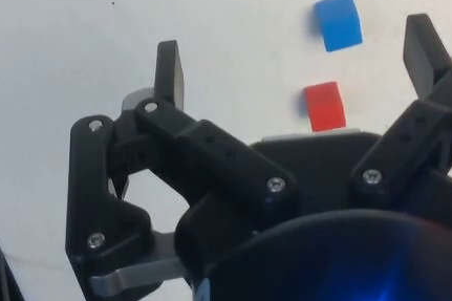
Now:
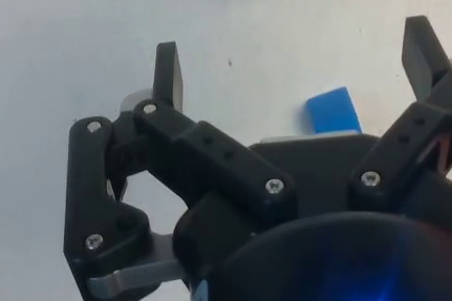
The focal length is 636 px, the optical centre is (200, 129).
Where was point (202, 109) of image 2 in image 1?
[224, 5]
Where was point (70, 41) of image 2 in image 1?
out of view
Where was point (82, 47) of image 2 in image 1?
out of view
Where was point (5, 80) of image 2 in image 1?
out of view
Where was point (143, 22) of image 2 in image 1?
out of view
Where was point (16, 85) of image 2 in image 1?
out of view
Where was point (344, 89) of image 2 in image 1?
out of view
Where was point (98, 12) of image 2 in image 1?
out of view
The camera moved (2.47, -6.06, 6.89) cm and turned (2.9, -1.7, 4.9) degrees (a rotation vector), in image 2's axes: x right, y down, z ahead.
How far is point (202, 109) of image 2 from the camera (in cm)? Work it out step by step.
In image 1: (224, 5)
Lens distortion: small
Corrected for the turn = (224, 5) rotated by (-2.9, 1.7, -4.9) degrees = (233, 36)
Disparity in y = 36 − 109 = -73 px
Pixels from centre = 36 − 129 = -93 px
Depth = (focal length × move down − pixels from centre × move ahead) ÷ disparity = (636 × (-6.06) − (-93) × 6.89) ÷ (-73) = (-3854.16 − (-640.77)) ÷ (-73) = -3213.39 ÷ (-73) = 44.0 cm
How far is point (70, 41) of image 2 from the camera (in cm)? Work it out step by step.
In image 1: out of view, so can't triangulate
Depth ≈ 40.6 cm
